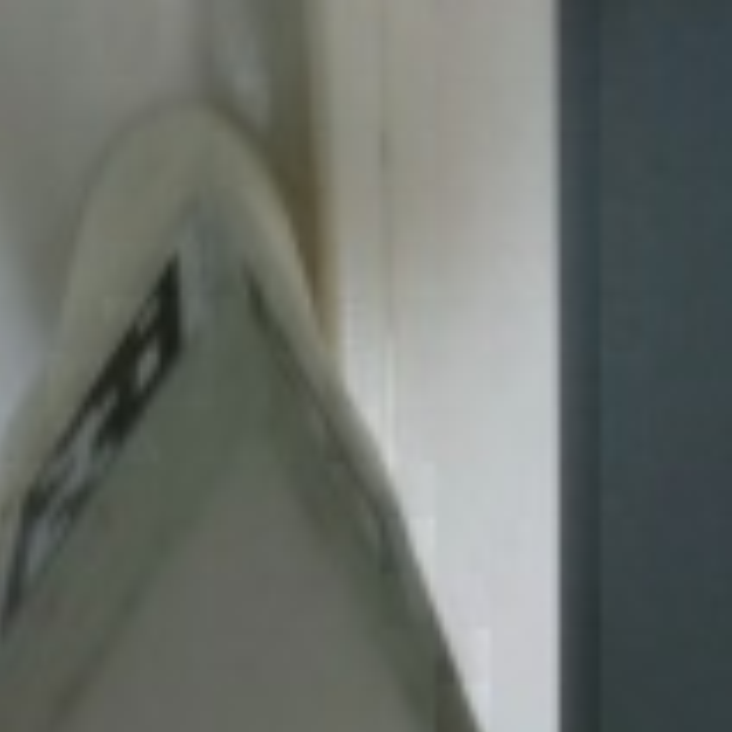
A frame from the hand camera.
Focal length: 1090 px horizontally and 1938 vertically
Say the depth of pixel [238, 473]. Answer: Depth: 6.2 cm.
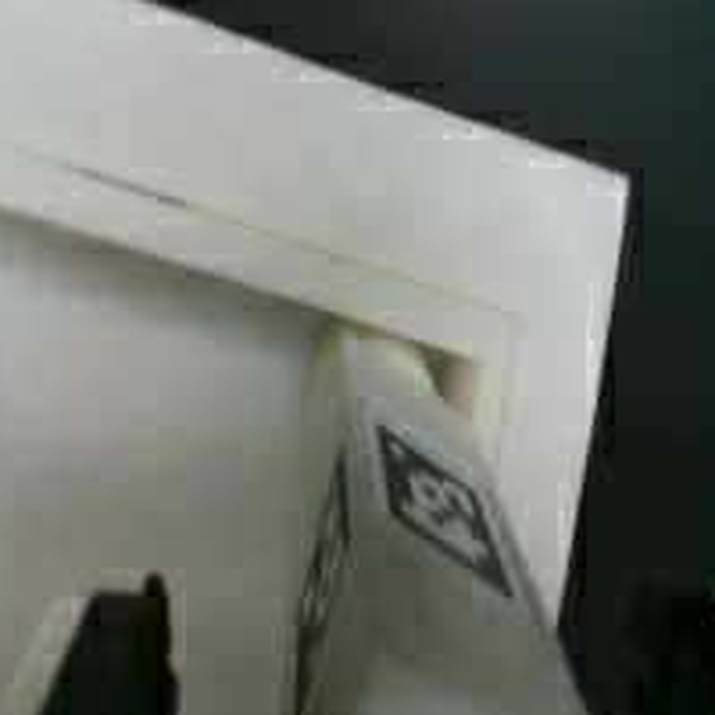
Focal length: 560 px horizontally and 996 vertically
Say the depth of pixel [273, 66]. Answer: Depth: 10.8 cm.
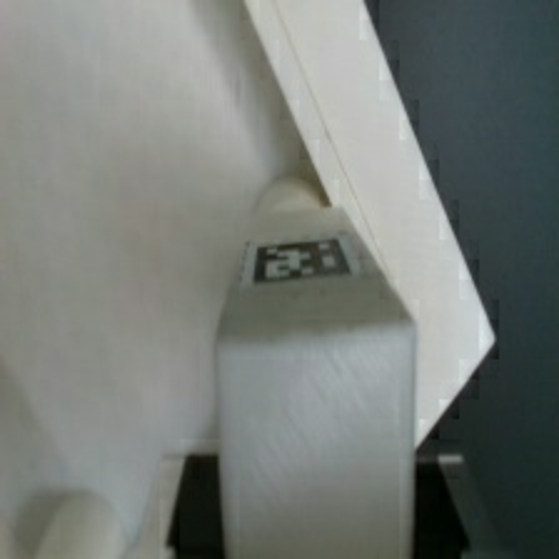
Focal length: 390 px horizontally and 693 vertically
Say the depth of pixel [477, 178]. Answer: Depth: 15.4 cm.
